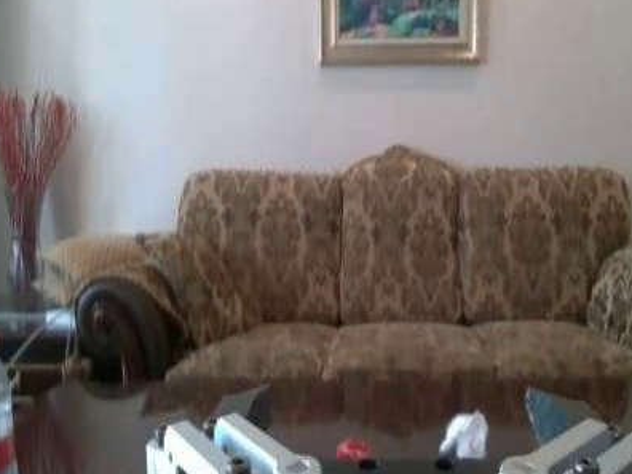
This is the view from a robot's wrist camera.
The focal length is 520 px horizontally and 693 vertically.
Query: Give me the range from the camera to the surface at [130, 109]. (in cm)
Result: 274.7 cm
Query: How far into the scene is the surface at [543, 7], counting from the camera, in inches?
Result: 97.1 in
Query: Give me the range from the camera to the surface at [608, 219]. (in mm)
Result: 2141 mm
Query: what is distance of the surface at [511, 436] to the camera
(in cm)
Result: 95.2 cm
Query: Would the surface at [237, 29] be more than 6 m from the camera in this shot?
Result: no
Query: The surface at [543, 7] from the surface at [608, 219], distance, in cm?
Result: 87.9 cm
